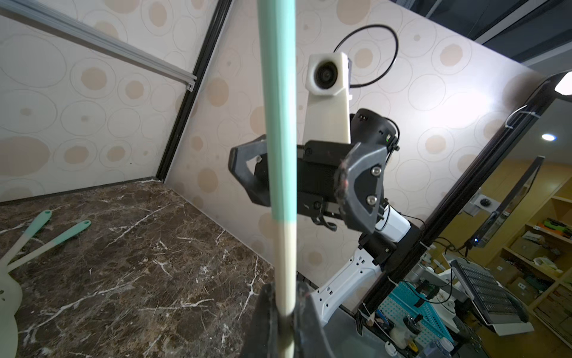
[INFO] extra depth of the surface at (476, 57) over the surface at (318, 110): 39.2 cm
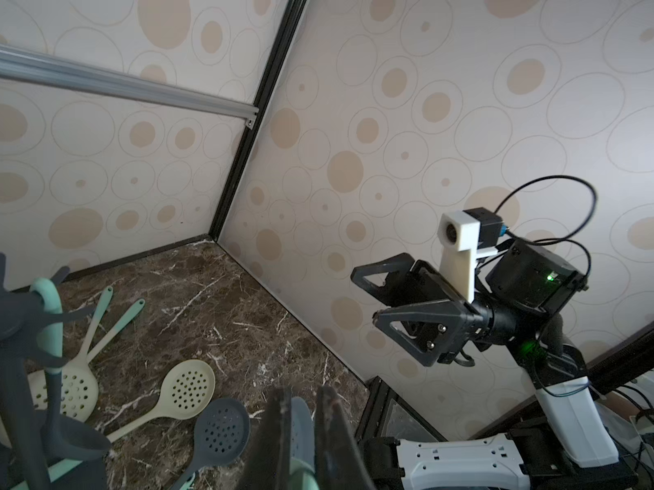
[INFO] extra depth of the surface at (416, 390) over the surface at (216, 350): 19.0 cm
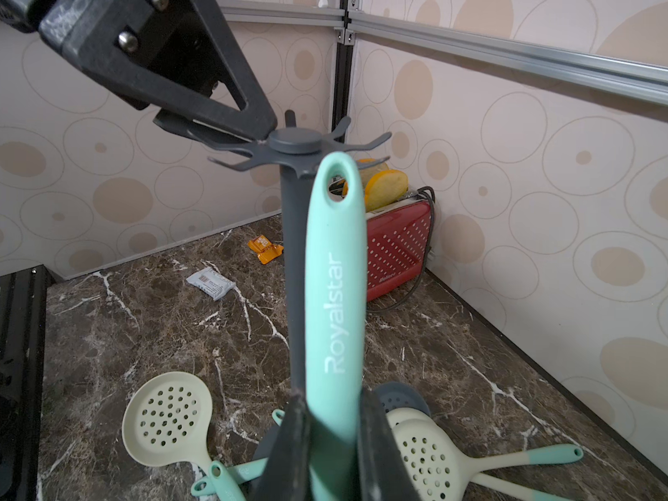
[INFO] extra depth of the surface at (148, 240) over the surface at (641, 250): 29.7 cm
